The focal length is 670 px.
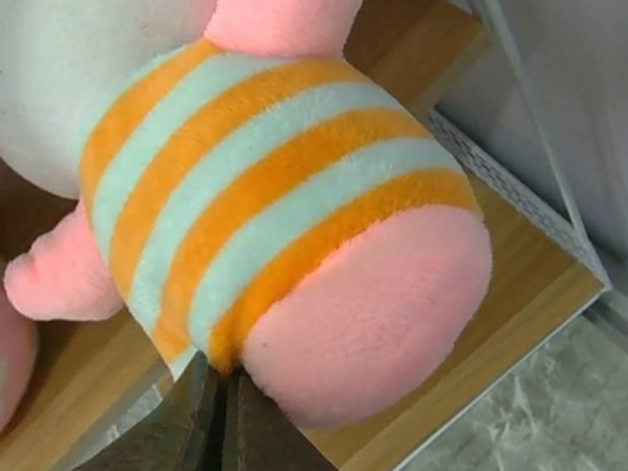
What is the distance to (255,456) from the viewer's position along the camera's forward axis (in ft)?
0.274

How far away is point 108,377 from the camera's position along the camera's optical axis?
23.1cm

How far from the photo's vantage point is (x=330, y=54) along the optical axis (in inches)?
5.47

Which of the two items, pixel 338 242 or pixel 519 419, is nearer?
pixel 338 242

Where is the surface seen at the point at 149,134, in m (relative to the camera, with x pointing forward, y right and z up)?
(0.131, -0.033, 0.020)

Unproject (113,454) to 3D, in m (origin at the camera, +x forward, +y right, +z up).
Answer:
(0.083, -0.026, -0.029)

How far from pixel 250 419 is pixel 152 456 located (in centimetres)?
1.9

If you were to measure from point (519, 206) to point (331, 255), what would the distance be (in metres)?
0.337

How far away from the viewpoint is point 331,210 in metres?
0.119

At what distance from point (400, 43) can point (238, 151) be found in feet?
0.380

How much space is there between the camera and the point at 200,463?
0.082m

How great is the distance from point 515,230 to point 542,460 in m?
0.141

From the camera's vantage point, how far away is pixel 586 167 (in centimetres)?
32.5

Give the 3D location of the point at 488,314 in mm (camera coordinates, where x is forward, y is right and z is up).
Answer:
(420, 107, -50)

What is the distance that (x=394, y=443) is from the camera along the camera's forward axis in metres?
0.419

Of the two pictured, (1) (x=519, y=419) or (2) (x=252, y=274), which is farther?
(1) (x=519, y=419)

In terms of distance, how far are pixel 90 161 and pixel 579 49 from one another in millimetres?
171

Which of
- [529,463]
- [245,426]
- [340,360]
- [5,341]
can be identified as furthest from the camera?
[529,463]

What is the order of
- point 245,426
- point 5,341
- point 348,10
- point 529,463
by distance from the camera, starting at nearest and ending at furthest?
1. point 245,426
2. point 348,10
3. point 5,341
4. point 529,463

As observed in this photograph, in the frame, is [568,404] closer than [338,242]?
No

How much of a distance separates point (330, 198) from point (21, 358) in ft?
0.543

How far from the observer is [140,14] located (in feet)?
0.436

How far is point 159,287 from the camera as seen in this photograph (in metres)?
0.128
